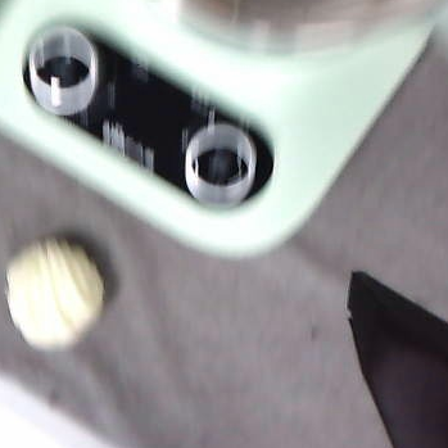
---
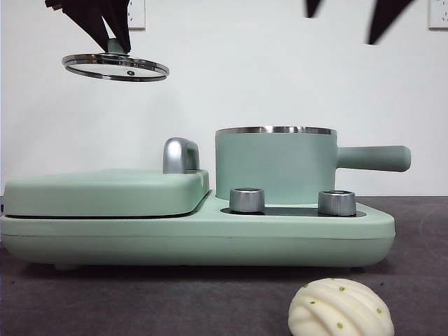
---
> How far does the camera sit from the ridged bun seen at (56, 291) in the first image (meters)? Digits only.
0.323
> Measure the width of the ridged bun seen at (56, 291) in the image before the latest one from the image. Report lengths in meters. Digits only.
0.057
